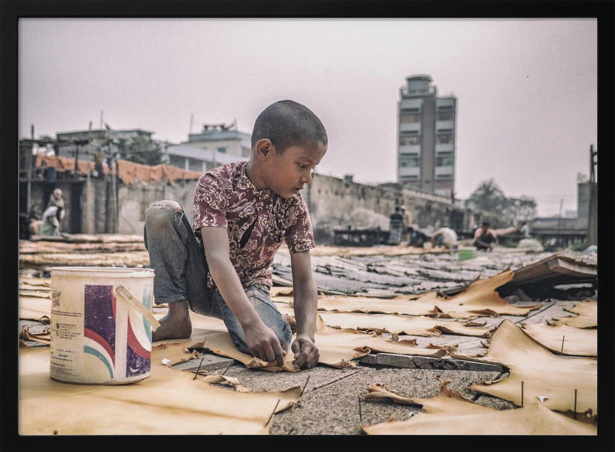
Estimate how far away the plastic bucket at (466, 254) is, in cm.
624.2
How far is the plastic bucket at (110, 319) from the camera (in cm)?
137.9
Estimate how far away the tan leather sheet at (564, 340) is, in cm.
222.5
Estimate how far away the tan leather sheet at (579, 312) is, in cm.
269.3
